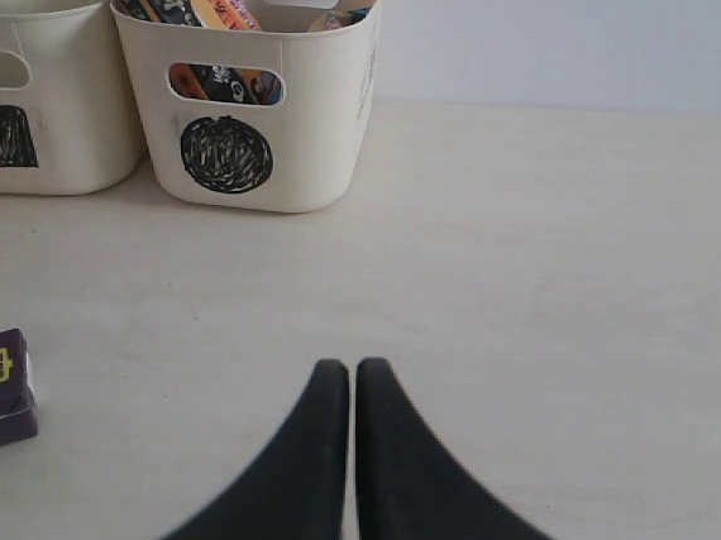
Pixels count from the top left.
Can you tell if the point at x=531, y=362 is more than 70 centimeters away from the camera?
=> No.
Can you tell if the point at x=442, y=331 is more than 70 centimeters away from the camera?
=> No.
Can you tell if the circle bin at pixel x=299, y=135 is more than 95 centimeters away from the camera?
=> No.
